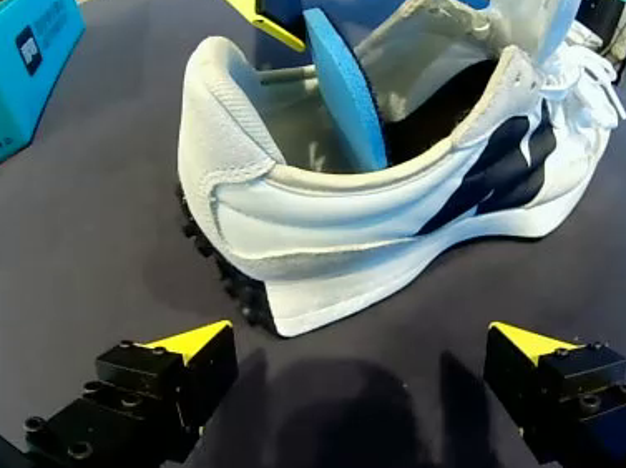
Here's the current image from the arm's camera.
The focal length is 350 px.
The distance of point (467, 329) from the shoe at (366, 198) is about 4 inches.
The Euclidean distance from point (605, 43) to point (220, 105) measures 107 inches.
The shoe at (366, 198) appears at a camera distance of 4 inches.
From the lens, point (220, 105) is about 3 inches away.
